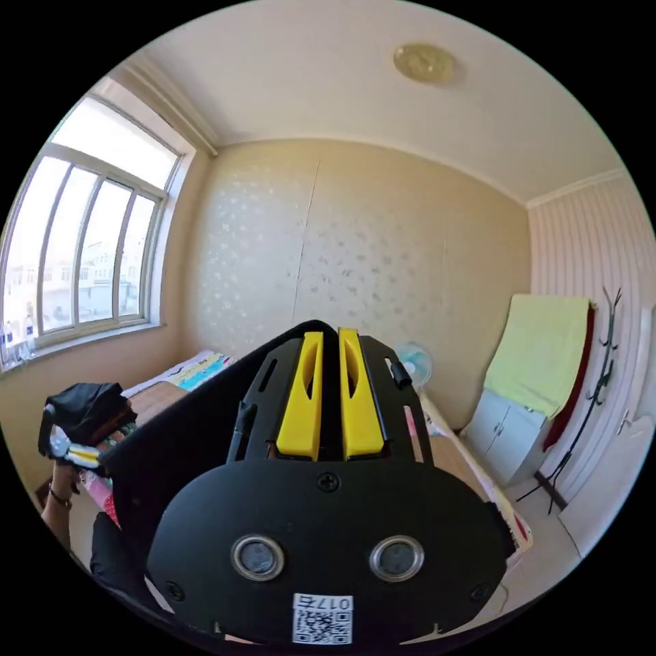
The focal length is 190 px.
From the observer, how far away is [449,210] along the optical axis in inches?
50.40

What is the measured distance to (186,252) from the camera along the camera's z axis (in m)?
1.449

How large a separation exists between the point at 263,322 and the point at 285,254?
0.636m

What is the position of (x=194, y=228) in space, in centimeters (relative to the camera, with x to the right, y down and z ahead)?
(-133.9, -106.8, 145.5)

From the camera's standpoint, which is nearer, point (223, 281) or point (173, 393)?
point (173, 393)

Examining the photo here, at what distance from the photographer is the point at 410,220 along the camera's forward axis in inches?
53.20

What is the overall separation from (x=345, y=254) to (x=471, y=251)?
1164 mm

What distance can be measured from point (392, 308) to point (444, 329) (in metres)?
0.530

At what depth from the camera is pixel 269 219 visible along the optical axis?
144.1cm

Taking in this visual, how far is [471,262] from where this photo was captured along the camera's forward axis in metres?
1.358

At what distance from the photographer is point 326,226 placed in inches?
56.23

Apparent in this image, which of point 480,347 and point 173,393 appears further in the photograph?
point 480,347

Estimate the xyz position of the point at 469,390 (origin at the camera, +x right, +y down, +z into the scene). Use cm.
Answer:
(149.6, 57.8, 164.7)

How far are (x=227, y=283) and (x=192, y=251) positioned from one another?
53.5 cm

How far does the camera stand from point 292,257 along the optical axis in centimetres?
151.0

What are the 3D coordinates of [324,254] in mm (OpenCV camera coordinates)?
(-35, -665, 1484)

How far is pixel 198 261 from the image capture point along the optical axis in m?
1.570

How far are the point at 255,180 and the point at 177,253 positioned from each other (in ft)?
3.289

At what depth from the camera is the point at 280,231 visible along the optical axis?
1463 millimetres

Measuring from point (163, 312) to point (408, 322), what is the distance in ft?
7.298
